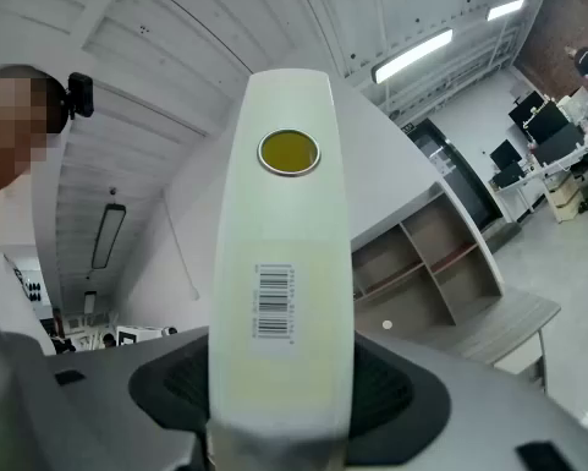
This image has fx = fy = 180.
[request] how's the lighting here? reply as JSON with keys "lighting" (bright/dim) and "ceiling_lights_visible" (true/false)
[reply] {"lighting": "bright", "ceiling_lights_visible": true}
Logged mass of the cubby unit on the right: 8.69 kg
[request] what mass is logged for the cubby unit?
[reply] The cubby unit's logged mass is 8.69 kg.
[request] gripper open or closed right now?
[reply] Looks closed on an object
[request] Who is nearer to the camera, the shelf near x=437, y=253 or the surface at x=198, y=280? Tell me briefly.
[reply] The shelf near x=437, y=253 is in front.
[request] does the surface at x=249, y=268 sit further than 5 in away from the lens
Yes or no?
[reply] No
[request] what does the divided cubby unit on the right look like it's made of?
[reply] It looks like wood or wood-effect board.
